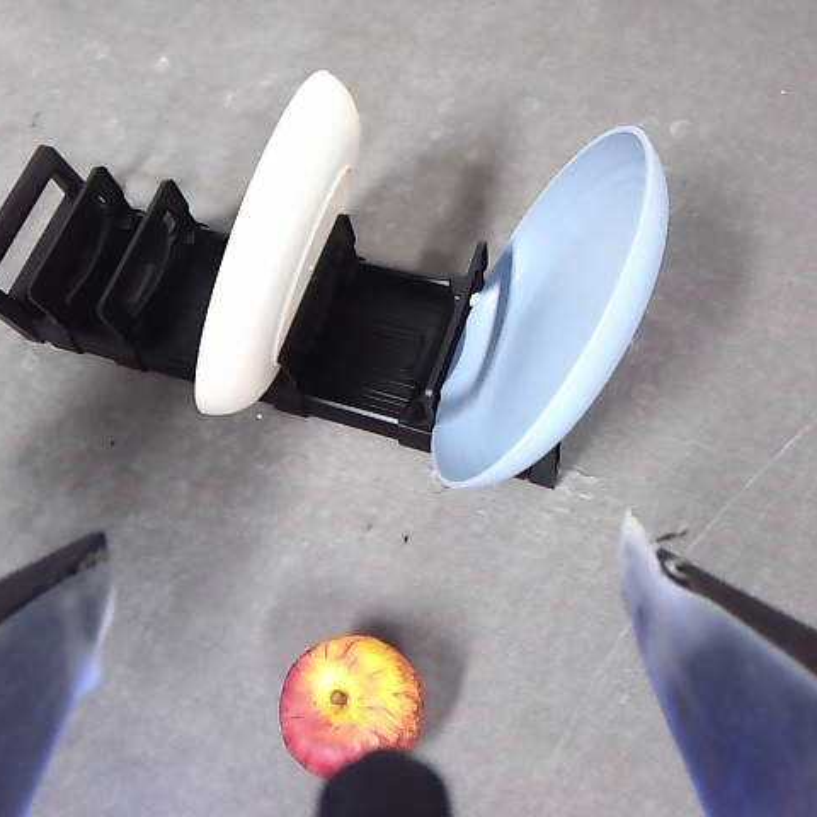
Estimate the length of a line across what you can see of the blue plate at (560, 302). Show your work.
Physical size ≈ 17.4 cm
Edges: (455, 486), (653, 146)
Size in the image = √((653 − 455)² + (486 − 146)²) = 393 px
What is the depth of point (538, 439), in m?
0.312
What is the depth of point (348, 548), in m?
0.466
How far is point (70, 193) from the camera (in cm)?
55.5
